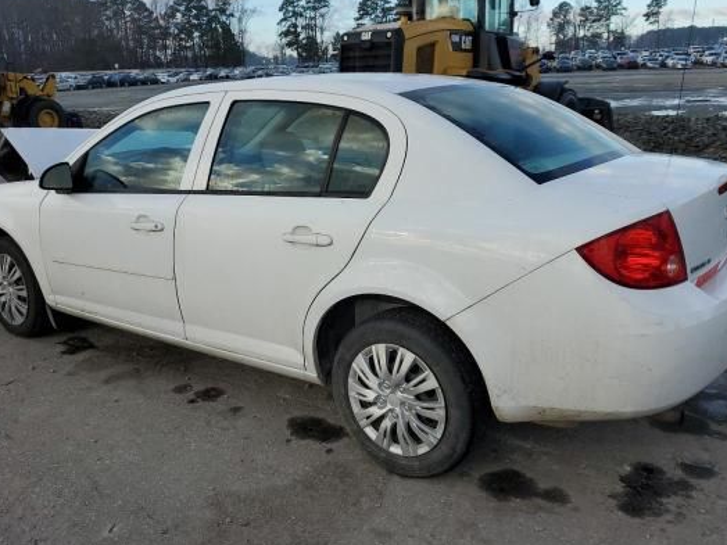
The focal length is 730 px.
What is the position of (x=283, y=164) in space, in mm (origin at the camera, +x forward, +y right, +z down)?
(3403, -371, -504)

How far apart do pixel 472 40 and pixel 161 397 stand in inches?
396

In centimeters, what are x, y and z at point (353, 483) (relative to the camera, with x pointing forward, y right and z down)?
(309, -4, 89)

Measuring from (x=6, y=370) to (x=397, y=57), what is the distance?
9137 millimetres

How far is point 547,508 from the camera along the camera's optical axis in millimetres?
2864

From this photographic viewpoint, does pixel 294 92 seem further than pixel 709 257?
Yes

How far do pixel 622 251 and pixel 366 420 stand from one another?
4.21 feet

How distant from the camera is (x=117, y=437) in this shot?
3523 millimetres

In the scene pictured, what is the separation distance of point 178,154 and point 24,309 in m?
1.78

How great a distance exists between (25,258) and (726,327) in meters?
3.96

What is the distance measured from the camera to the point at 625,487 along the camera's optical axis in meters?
2.98

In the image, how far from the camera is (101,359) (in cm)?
450

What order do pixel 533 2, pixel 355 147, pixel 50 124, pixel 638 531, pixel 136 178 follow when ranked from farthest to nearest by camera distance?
pixel 50 124 > pixel 533 2 > pixel 136 178 > pixel 355 147 > pixel 638 531

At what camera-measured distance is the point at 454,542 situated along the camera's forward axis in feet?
8.78

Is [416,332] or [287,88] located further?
[287,88]

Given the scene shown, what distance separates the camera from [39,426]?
3.65m

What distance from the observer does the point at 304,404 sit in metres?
3.85

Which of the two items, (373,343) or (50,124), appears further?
(50,124)

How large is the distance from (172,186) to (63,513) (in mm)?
1648

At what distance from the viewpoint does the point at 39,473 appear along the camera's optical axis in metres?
3.21

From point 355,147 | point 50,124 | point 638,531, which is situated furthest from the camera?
point 50,124

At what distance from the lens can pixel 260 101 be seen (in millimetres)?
3575

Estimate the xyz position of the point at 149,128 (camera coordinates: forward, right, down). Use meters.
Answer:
(3.98, -1.17, -0.79)
